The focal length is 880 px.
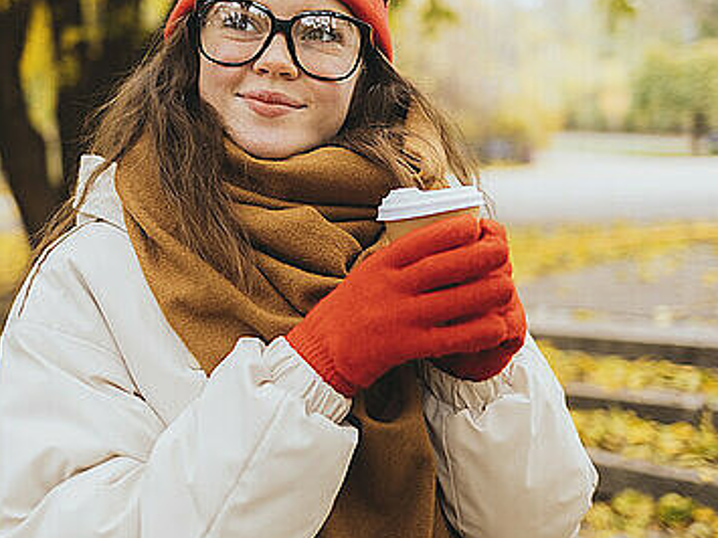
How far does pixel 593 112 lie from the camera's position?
7913 mm

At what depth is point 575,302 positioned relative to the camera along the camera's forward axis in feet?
20.0

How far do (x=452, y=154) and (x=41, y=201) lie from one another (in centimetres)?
497

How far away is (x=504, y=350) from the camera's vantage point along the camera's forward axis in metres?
1.27

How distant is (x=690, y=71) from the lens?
6.25 m

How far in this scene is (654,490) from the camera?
381 cm

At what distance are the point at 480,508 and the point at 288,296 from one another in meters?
0.44

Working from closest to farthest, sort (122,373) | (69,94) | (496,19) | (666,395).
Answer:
1. (122,373)
2. (666,395)
3. (69,94)
4. (496,19)

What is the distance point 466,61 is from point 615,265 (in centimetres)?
607

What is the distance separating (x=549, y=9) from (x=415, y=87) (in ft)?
27.0

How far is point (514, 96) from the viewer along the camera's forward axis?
10.9 meters

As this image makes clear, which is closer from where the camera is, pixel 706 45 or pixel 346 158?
pixel 346 158

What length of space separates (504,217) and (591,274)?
333 centimetres

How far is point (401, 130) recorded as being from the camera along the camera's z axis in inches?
62.1

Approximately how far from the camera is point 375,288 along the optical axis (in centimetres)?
114

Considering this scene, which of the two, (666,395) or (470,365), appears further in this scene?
(666,395)

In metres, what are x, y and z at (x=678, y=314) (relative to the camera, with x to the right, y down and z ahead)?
(1.85, 0.26, 5.30)

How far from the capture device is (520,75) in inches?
419

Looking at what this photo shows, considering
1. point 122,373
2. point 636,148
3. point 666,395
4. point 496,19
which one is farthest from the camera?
point 496,19

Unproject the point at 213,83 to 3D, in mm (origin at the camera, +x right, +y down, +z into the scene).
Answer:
(-241, -306, 1436)

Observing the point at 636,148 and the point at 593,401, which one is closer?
the point at 593,401

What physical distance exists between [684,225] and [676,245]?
0.16 m

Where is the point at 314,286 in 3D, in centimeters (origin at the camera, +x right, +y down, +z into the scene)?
(-7, 3, 132)
